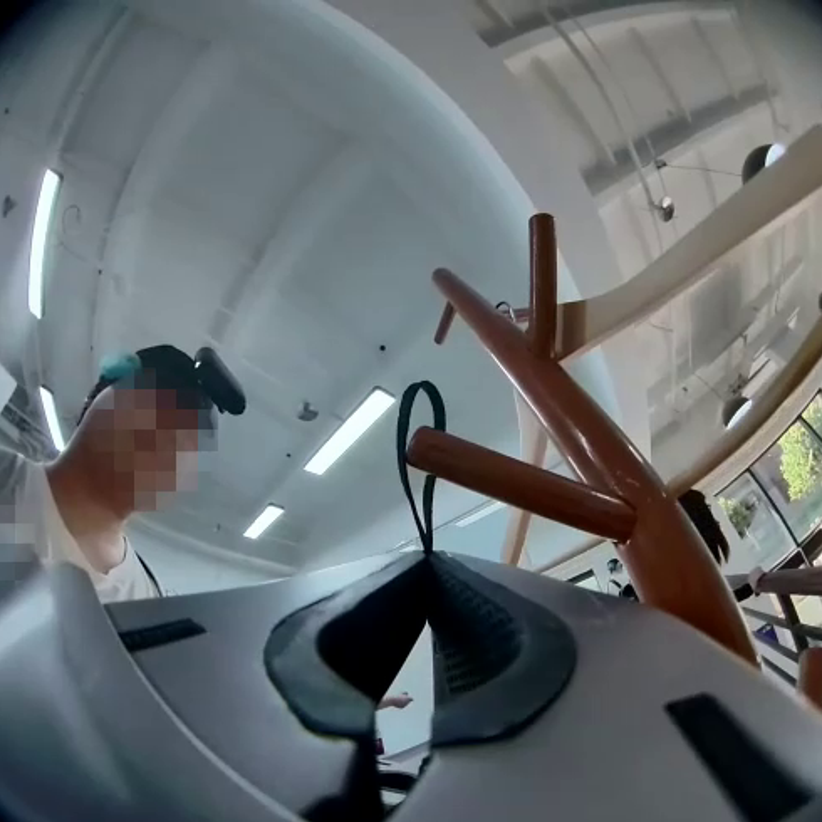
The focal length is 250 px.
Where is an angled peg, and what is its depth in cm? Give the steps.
Position in the image: (527, 489)
Opposite edges: (514, 505), (529, 464)
Size in pixels = √((529 - 514)² + (505 - 464)²) = 44 px
True size ≈ 1.6 cm
Distance from the camera = focal length · true size / size in pixels = 250 · 1.6 / 44 = 9.1 cm
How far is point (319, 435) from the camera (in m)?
3.231
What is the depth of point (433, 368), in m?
2.810
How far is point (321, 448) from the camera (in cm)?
224.1
